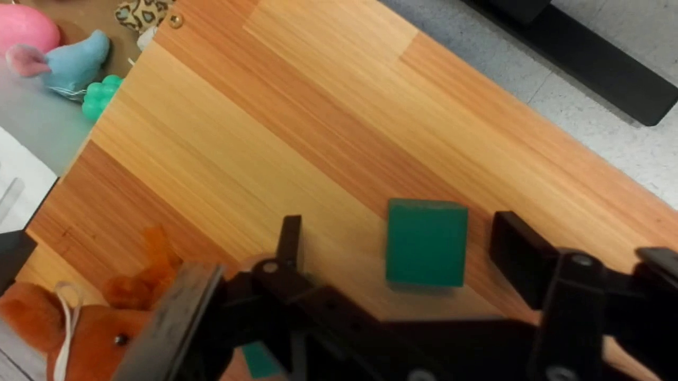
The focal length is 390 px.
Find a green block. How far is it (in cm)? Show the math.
Pixel: (427, 223)
Edge pixels: (424, 284), (429, 200)
Span in the image = sqrt((429 - 424)^2 + (284 - 200)^2) = 84 px
Physical span ≈ 3.6 cm
Distance from the camera = focal length * physical span / span in the image = 390 * 3.6 / 84 = 16.7 cm
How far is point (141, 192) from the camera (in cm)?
20.0
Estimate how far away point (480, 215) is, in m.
0.17
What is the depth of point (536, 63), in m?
0.71
